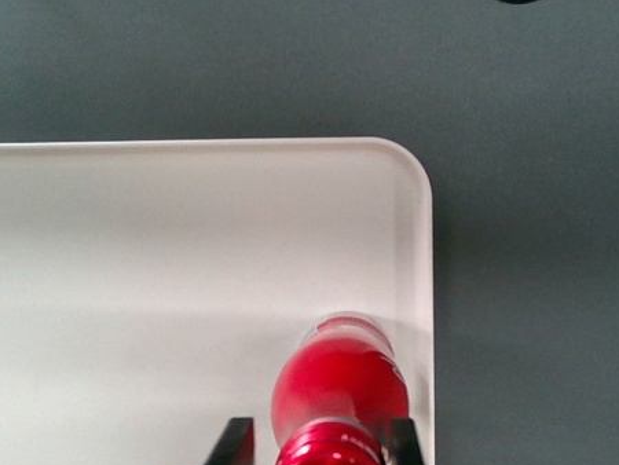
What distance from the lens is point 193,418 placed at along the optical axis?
0.30 m

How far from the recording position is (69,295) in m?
0.31

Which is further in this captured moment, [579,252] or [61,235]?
[61,235]

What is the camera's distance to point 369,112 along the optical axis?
1.004 feet

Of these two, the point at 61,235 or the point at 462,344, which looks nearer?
the point at 462,344

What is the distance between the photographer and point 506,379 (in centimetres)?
28.9

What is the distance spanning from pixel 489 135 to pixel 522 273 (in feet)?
0.27

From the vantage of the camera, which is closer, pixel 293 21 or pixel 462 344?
pixel 462 344

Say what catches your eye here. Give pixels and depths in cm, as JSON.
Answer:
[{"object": "tray", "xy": [109, 277], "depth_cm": 30.9}]

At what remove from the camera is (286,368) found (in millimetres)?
189

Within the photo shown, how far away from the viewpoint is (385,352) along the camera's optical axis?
208mm

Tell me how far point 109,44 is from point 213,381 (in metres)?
0.20

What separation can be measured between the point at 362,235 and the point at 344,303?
0.04m

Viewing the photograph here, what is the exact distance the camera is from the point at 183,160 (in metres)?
0.31

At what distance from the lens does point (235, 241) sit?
30.6cm

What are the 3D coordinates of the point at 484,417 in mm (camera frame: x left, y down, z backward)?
(-99, 105, -288)

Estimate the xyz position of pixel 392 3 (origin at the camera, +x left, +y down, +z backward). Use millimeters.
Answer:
(-48, -132, -310)

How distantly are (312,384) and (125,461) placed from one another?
0.19m
